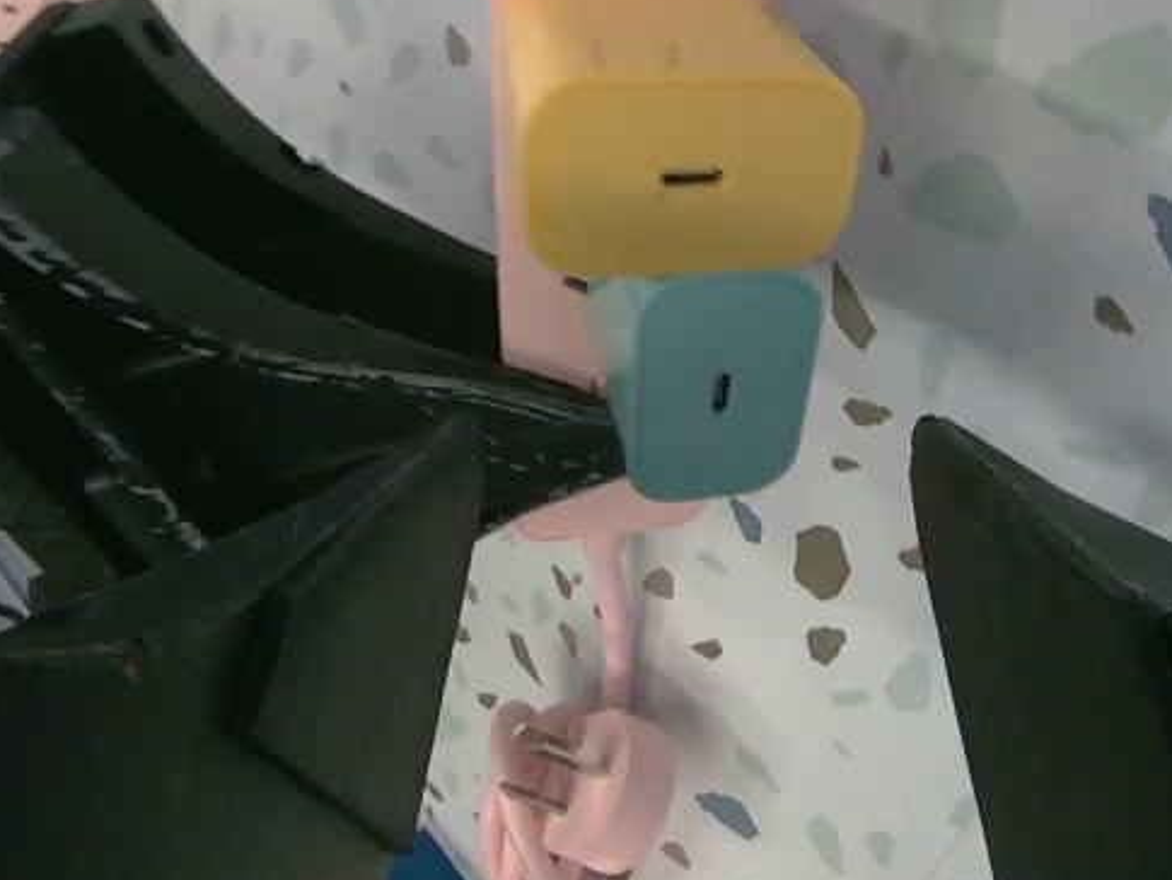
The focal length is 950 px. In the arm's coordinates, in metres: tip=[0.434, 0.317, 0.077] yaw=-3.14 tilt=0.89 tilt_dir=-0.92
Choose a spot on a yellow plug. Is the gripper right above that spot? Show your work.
Yellow plug: at (680, 129)
Where the gripper would land: (870, 361)
Gap right in the picture ≈ 0.017 m, ignoring height (the point only appears left of the landing spot because of the viewpoint)
Gap up in the picture ≈ 0.048 m
Picture right, in the arm's axes = (cos(yaw), sin(yaw)) = (cos(-3.14), sin(-3.14)) = (-1.000, -0.002)
Picture up, in the arm's axes = (-sin(yaw), cos(yaw)) = (0.002, -1.000)
Move = gap right × picture right + gap up × picture up = 0.017 × (-1.000, -0.002) + 0.048 × (0.002, -1.000) = (-0.017, -0.048) m
Target = tip + move = (0.434, 0.317) + (-0.017, -0.048) = (0.417, 0.269) m
Distance to move = √((-0.017)² + (-0.048)²) = 0.051 m
Lined up (within 0.02 m)? 0.051 ≥ 0.02, so no
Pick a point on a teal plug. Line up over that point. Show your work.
Teal plug: at (721, 383)
Where the gripper would land: (870, 361)
Gap right in the picture ≈ 0.010 m, ignoring height (the point only appears left of the landing spot because of the viewpoint)
Gap up in the picture ≈ 0.012 m, ignoring height (the point only appears below the landing spot because of the viewpoint)
Picture right, in the arm's axes = (cos(yaw), sin(yaw)) = (cos(-3.14), sin(-3.14)) = (-1.000, -0.002)
Picture up, in the arm's axes = (-sin(yaw), cos(yaw)) = (0.002, -1.000)
Move = gap right × picture right + gap up × picture up = 0.010 × (-1.000, -0.002) + 0.012 × (0.002, -1.000) = (-0.010, -0.012) m
Target = tip + move = (0.434, 0.317) + (-0.010, -0.012) = (0.424, 0.305) m
Distance to move = √((-0.010)² + (-0.012)²) = 0.016 m
Lined up already (within 0.02 m)? 0.016 < 0.02, so yes
